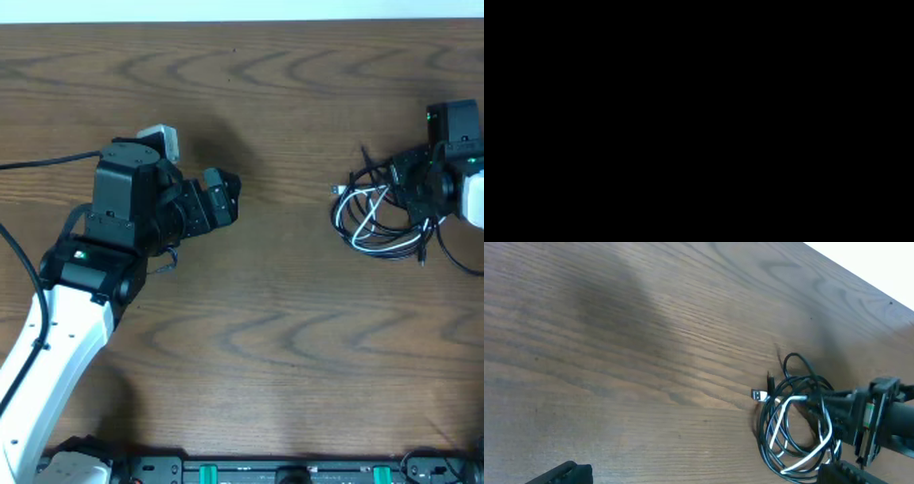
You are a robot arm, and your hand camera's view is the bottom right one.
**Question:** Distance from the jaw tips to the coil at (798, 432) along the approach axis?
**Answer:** 24.7 centimetres from the fingertips.

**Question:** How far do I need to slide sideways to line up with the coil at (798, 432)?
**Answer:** 14.2 centimetres to the right, roughly.

